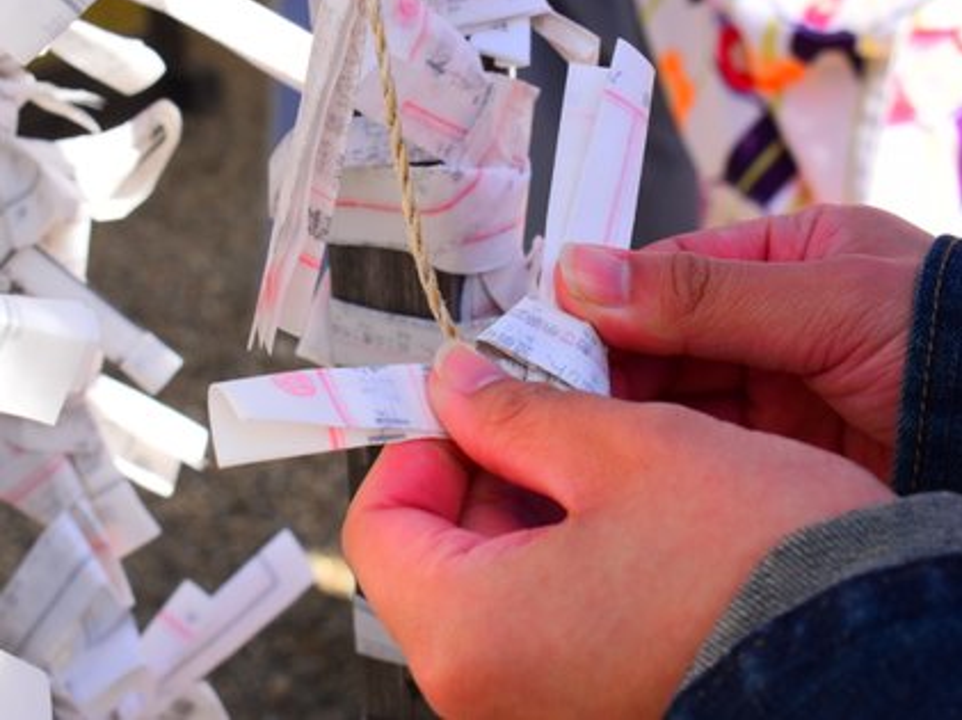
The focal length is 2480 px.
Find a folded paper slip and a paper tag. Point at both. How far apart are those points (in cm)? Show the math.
Folded paper slip: at (318, 412), depth ≈ 67.9 cm
Paper tag: at (311, 158), depth ≈ 70.6 cm
Offset across the image ≈ 7.1 cm
Depth offset = 70.6 − 67.9 = 2.7 cm
Distance = √(offset across the image² + depth offset²) = √(7.1² + 2.7²) = 7.6 cm
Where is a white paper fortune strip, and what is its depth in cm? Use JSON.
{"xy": [512, 337], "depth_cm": 70.2}
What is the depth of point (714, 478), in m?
0.63
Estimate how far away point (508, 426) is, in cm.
66.7
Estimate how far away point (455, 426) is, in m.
0.68
